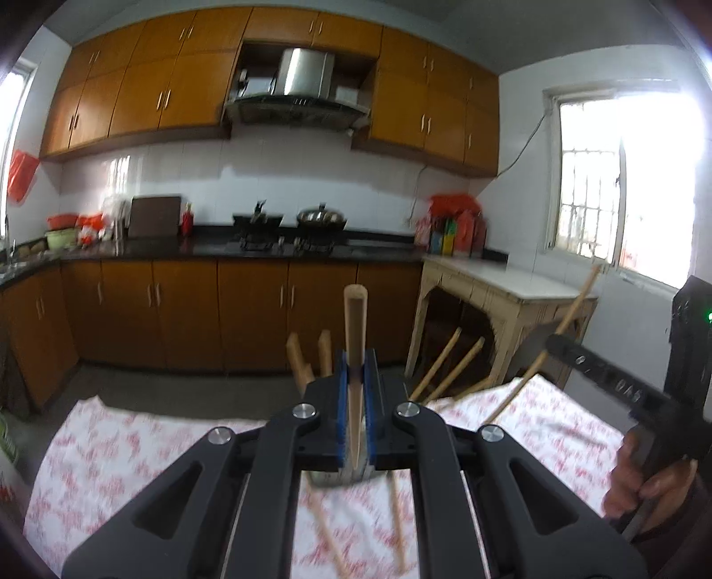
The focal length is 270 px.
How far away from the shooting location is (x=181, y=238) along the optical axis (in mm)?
1538

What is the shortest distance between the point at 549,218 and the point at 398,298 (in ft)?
3.936

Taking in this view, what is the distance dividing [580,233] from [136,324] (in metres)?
2.872

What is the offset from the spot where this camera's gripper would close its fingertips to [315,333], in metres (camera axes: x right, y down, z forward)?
(-0.229, 0.215, 1.428)

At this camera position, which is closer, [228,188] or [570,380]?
[570,380]

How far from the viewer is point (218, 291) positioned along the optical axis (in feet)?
4.283

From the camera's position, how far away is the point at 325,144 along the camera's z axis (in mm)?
1771

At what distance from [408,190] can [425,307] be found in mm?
1010

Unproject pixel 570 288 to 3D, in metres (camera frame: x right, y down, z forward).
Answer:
(1.213, -0.009, 1.188)

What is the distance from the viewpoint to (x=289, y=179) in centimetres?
176.8

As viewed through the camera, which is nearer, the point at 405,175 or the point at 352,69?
the point at 352,69

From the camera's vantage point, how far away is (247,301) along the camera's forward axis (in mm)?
1373

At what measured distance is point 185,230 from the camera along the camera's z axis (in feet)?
5.132

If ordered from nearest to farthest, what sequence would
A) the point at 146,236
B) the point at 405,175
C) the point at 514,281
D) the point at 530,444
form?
the point at 530,444, the point at 514,281, the point at 146,236, the point at 405,175

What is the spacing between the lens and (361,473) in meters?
0.341

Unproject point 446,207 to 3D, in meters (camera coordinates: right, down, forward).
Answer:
(0.712, -0.652, 1.996)

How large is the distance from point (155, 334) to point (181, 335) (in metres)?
0.169

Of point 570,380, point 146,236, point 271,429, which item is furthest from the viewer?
point 146,236

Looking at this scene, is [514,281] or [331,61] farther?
[331,61]

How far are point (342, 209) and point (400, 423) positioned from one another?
77.88 inches

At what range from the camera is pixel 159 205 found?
1467mm

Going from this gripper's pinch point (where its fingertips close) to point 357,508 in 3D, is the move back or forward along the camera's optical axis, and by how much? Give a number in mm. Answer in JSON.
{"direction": "forward", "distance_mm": 171}

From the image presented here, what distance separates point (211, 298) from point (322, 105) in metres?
1.232

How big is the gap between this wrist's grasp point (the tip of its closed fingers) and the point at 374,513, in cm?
32.9

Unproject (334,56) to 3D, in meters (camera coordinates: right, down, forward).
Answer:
(-0.138, -1.538, 1.307)

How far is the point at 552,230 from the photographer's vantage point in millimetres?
1502

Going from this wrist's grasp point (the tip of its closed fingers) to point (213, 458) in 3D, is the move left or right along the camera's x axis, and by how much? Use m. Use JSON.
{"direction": "left", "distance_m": 0.036}
